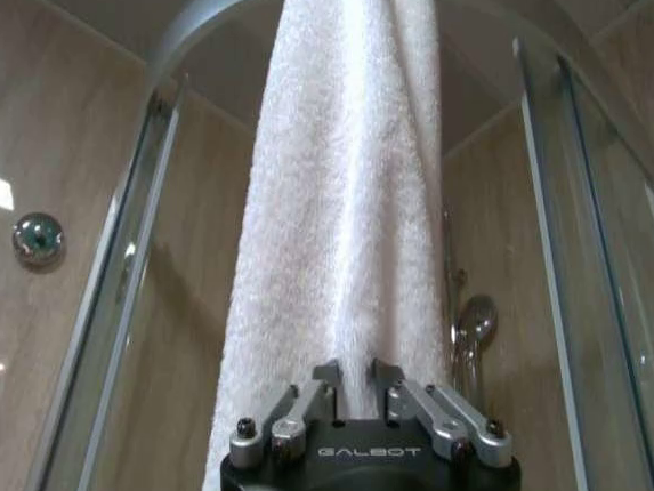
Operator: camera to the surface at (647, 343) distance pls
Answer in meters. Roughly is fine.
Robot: I'd estimate 0.51 m.
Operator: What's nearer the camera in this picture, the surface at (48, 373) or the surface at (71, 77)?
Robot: Should be the surface at (48, 373).
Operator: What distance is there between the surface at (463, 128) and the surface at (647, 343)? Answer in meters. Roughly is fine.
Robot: Estimated: 0.72 m.
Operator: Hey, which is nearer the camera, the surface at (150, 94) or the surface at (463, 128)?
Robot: The surface at (150, 94) is closer to the camera.
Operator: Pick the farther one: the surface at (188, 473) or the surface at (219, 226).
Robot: That would be the surface at (219, 226).
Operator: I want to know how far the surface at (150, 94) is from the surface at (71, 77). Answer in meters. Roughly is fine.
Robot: Just about 0.49 m.
